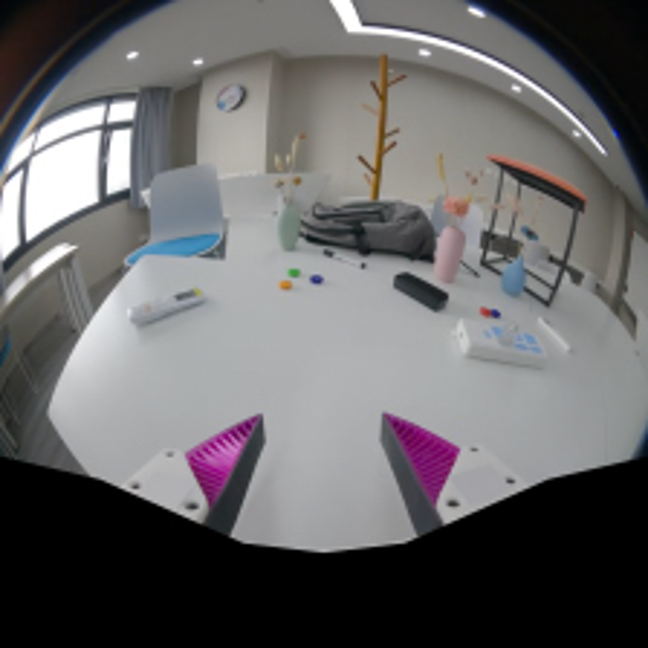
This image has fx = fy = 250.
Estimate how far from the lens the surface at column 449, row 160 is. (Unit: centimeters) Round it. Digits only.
208
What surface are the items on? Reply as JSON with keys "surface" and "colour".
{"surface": "table", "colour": "white"}
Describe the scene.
A two-fingered gripper with magenta ribbed pads is open over a table in a bright room. Ahead of it are a grey backpack, vases with flowers, a remote control, a dark case, small coloured discs and a white box. Behind are a chair with a blue seat, a wooden coat stand, a wall clock and a window.
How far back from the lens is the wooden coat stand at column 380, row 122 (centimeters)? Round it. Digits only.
99
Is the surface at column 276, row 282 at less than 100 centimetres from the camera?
Yes.
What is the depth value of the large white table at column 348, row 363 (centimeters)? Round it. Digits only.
36
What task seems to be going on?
Unclear; perhaps picking up tabletop items
